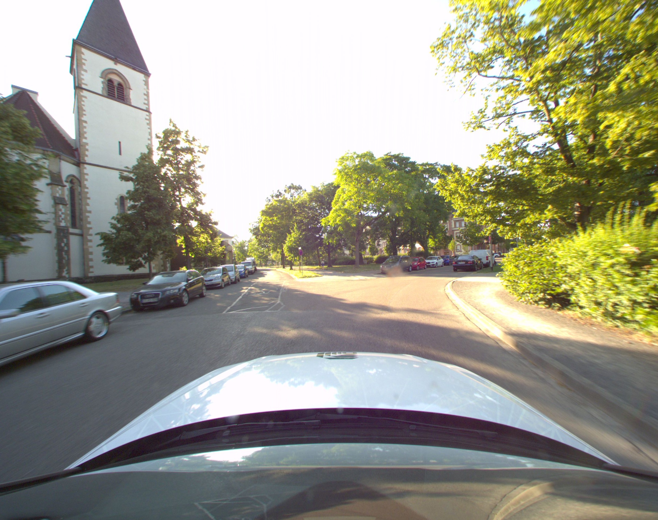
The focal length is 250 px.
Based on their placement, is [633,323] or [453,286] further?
[453,286]

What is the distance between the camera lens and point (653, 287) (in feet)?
11.4

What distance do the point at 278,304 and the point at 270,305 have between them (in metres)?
0.38

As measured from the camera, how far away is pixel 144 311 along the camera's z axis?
8960mm

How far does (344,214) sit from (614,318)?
71.9 ft

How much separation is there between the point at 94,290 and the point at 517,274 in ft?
35.0

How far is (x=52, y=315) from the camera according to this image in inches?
176

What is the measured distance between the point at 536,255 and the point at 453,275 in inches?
466

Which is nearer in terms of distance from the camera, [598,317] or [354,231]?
[598,317]

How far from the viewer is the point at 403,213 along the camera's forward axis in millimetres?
30937

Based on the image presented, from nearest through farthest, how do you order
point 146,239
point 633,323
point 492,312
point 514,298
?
point 633,323 < point 492,312 < point 514,298 < point 146,239

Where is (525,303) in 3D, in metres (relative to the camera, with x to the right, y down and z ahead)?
(5.05, 1.17, 6.48)

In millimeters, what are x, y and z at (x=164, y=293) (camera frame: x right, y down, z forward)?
(-6215, 1274, 9023)

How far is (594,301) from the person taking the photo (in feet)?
14.9

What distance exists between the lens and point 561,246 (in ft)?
17.7

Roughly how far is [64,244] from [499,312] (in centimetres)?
3302

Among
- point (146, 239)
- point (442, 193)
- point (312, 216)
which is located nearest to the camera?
point (442, 193)

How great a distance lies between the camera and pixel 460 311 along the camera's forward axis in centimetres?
675

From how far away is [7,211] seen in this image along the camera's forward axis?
267 inches

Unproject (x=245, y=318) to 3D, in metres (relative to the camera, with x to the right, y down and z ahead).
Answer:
(-2.41, 1.61, 6.74)

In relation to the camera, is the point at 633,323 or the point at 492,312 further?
the point at 492,312

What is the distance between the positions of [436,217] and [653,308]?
45.6m

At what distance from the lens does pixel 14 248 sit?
6.04 metres
